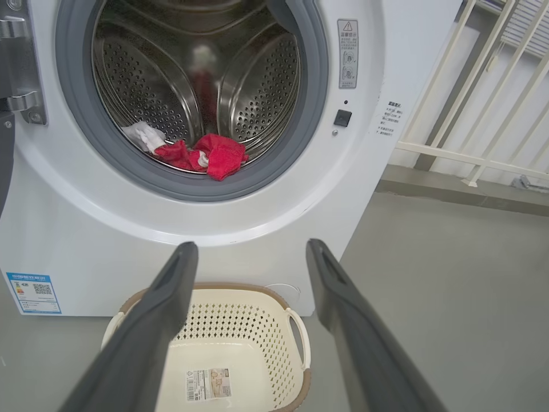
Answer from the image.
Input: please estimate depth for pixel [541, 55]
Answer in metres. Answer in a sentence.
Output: From the viewpoint of this photo, pixel [541, 55] is 1.267 m away.
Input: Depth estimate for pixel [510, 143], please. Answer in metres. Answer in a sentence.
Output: Pixel [510, 143] lies at roughly 1.521 m from the camera.
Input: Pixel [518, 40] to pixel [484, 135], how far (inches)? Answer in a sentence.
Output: The vector from pixel [518, 40] to pixel [484, 135] has a length of 17.0 in.
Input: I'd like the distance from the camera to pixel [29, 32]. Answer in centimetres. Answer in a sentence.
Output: The z-distance from the camera to pixel [29, 32] is 28.1 cm.
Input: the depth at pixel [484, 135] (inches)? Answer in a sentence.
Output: From where the picture was taken, pixel [484, 135] is about 58.5 in away.
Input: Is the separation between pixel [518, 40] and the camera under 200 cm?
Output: Yep.
